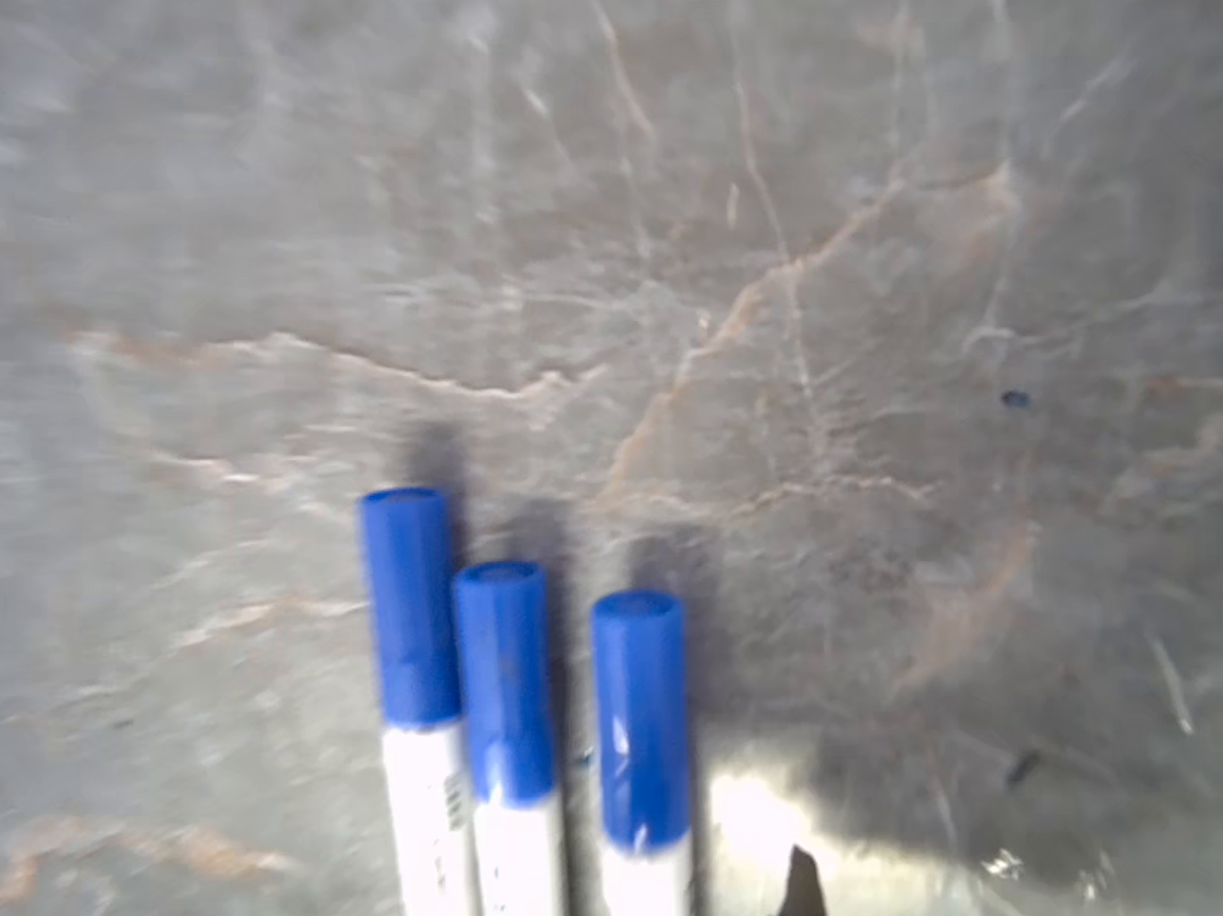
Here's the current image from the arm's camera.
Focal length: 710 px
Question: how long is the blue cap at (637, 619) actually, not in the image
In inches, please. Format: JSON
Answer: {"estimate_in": 1.4}

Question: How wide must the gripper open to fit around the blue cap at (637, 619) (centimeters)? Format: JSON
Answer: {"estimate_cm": 1.3}

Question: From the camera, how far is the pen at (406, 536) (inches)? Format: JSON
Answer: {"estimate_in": 4.2}

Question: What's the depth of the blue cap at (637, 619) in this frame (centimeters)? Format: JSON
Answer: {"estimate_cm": 9.5}

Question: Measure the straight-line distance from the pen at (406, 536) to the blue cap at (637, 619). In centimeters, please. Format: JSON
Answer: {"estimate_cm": 3.9}

